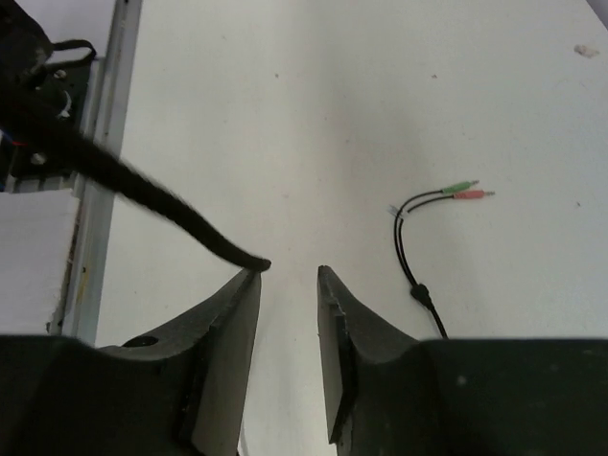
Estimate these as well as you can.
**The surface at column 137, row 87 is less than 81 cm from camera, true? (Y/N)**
Y

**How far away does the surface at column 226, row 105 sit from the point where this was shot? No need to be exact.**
52 cm or so.

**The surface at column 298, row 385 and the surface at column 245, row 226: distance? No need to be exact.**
My estimate is 18 cm.

